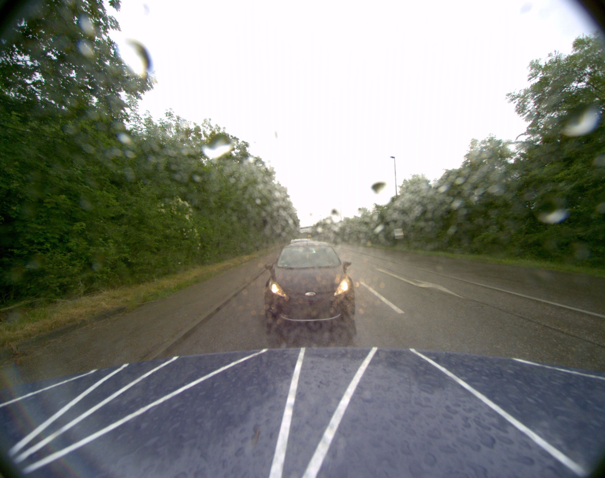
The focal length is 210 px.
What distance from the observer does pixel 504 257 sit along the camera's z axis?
1117cm

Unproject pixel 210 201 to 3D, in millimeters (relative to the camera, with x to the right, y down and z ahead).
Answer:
(-5189, -2233, 11879)

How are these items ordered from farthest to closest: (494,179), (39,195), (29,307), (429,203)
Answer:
(429,203)
(494,179)
(39,195)
(29,307)

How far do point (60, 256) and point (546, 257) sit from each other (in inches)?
658

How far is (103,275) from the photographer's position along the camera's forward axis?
5.33 metres

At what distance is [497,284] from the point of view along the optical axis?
669cm

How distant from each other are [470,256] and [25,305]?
60.6ft

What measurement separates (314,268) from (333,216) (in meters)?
69.9

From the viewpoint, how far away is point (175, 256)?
8.71 meters

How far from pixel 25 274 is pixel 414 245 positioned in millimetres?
21870

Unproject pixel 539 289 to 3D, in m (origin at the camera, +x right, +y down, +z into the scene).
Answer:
(6.56, 1.35, 5.90)

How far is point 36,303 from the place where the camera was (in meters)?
4.30

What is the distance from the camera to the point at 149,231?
751 centimetres

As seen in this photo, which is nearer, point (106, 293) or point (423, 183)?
point (106, 293)

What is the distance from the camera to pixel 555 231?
9.04m

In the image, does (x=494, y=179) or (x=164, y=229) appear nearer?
(x=164, y=229)

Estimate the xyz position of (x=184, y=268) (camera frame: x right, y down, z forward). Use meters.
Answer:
(-5.21, 1.20, 9.29)

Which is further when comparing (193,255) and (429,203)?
(429,203)

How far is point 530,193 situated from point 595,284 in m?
6.98

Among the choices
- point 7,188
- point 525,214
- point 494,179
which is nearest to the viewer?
point 7,188

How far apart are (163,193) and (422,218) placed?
19.1 meters

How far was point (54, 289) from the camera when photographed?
4.40m

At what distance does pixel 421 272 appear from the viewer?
30.1ft
